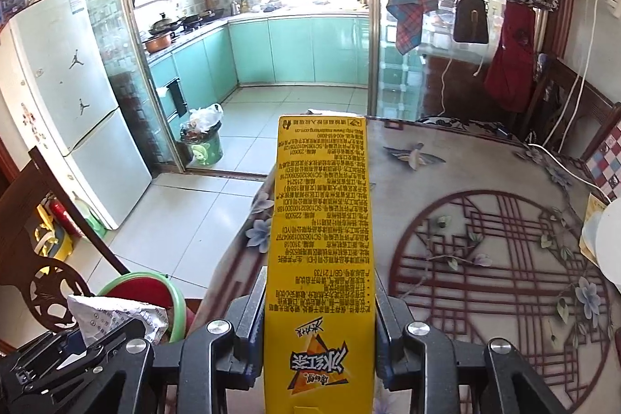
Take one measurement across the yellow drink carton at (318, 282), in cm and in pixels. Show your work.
Real span ≈ 3.7 cm
Edge pixels: (266, 282), (375, 283)
Span in the image = √((375 − 266)² + (283 − 282)²) = 109 px
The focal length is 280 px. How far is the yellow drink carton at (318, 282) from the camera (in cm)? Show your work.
Distance = focal length × real span / span in the image = 280 × 3.7 / 109 = 9.5 cm
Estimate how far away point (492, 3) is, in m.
0.672
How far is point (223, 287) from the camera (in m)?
0.368
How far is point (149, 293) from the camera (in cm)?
50.8
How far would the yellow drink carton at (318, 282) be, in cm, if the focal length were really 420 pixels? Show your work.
Distance = focal length × real span / span in the image = 420 × 3.7 / 109 = 14.3 cm
